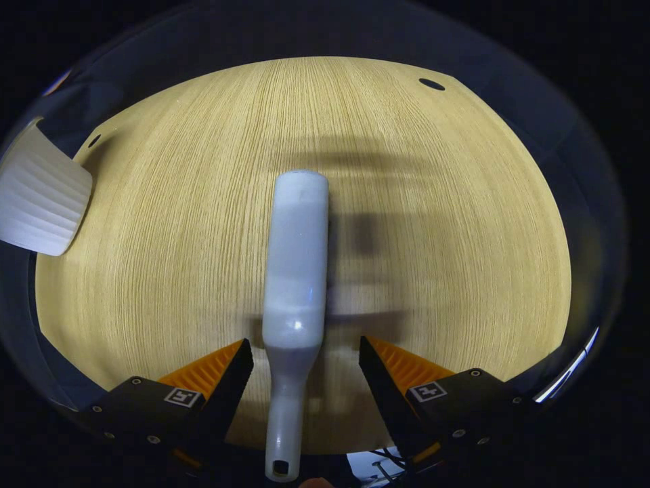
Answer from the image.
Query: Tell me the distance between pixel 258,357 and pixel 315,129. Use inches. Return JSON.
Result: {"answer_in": 9.9}
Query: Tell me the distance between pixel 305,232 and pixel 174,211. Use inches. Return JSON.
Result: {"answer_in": 5.8}
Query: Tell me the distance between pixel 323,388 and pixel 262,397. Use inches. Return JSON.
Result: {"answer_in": 2.1}
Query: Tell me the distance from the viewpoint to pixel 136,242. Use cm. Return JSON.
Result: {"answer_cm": 16.4}
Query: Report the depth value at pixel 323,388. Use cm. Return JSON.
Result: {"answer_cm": 13.4}
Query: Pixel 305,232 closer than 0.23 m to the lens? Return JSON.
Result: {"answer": true}
